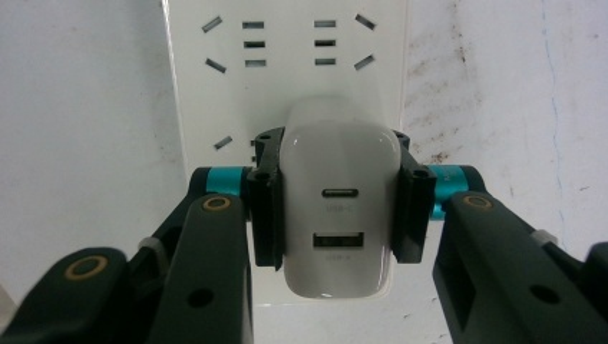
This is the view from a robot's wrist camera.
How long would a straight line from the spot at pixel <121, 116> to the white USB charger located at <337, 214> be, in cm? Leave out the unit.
11.2
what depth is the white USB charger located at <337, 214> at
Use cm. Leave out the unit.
9.0
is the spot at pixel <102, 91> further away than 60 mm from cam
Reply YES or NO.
YES.
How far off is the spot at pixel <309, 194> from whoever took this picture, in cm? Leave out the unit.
8.9
